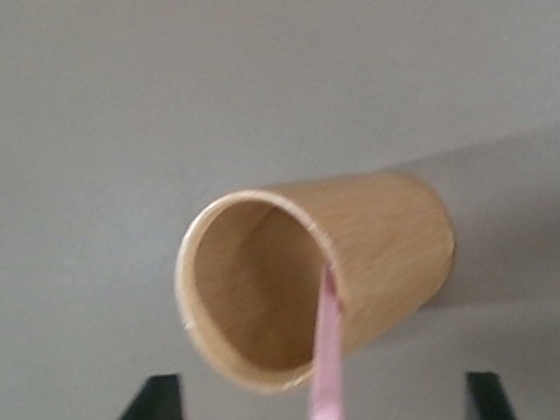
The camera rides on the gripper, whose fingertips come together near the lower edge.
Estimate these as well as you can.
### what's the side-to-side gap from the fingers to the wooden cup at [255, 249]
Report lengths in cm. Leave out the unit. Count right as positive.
-4.3

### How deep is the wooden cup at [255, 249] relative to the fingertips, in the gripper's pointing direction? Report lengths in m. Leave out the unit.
0.173

